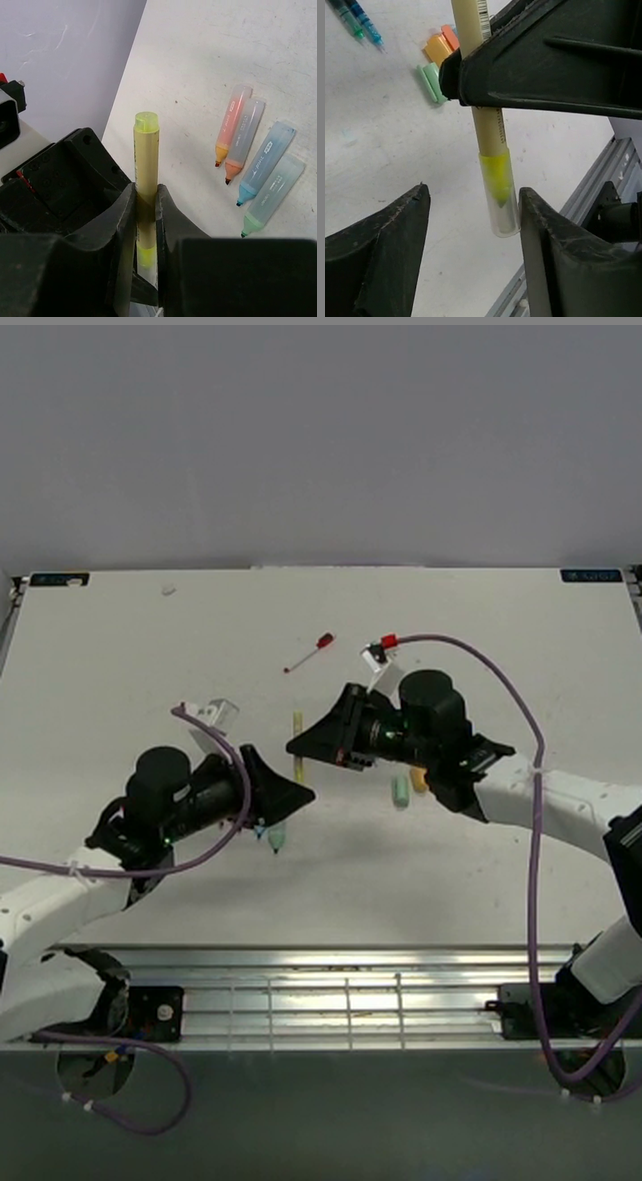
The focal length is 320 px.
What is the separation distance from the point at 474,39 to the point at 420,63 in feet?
0.807

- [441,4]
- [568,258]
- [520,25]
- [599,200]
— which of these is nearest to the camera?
[568,258]

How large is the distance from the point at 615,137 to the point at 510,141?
0.435 m

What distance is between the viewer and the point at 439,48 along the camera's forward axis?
33.1 cm

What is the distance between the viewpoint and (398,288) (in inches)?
4.37

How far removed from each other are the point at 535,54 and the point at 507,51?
1.1cm

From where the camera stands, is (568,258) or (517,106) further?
(517,106)

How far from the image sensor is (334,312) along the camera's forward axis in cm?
6.6

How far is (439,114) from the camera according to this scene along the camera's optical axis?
0.334m

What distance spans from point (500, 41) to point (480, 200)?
0.262 metres

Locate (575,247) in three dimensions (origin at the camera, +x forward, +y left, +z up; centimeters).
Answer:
(7.7, -2.3, -2.2)

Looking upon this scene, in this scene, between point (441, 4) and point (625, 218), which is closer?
point (441, 4)

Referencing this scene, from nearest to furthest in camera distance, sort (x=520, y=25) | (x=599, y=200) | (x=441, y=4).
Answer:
(x=520, y=25) → (x=441, y=4) → (x=599, y=200)

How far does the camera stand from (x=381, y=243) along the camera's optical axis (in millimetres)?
94

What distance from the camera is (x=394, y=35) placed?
315 mm

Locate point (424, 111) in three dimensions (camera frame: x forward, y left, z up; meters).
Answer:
(0.320, 0.060, 0.048)

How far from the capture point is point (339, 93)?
0.849 ft

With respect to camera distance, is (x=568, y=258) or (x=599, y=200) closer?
(x=568, y=258)

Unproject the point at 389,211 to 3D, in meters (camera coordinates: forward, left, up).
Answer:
(0.109, 0.033, -0.018)

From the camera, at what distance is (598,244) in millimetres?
80

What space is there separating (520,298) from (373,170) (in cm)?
22.7

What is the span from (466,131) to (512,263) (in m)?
0.161

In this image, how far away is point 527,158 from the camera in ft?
1.414
